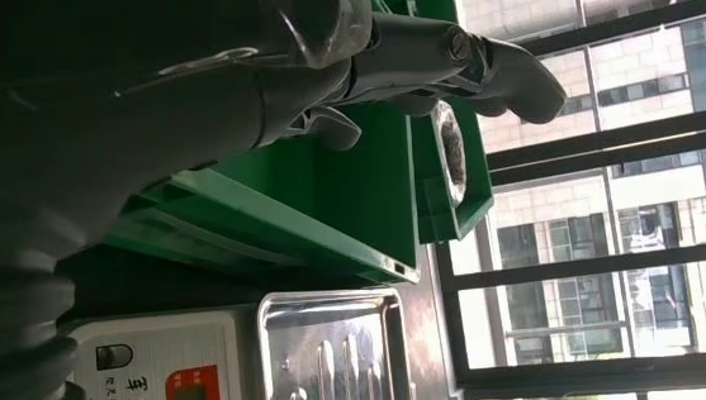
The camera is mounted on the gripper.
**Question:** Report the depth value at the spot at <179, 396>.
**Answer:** 293mm

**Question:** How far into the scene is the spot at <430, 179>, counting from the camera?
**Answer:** 631mm

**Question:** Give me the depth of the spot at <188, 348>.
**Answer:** 302mm

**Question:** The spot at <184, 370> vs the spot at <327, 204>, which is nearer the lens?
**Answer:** the spot at <184, 370>

